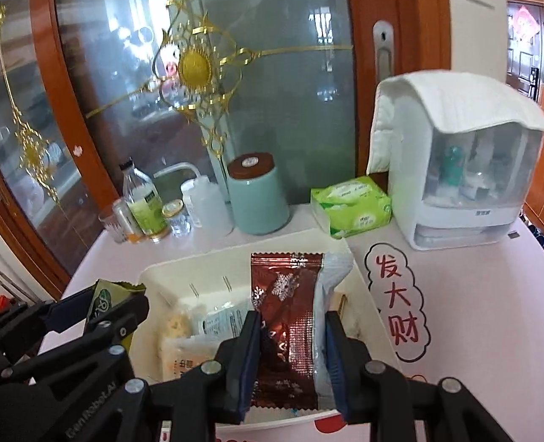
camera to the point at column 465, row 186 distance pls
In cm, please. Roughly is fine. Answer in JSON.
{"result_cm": 31}
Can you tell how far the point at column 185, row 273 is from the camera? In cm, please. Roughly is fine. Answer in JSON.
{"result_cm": 38}
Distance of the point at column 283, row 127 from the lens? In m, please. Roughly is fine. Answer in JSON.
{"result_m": 0.50}
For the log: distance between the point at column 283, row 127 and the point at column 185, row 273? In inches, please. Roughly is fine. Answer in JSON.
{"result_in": 13}
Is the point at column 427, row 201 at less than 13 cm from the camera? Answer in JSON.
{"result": false}
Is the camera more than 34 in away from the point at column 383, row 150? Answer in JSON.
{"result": false}
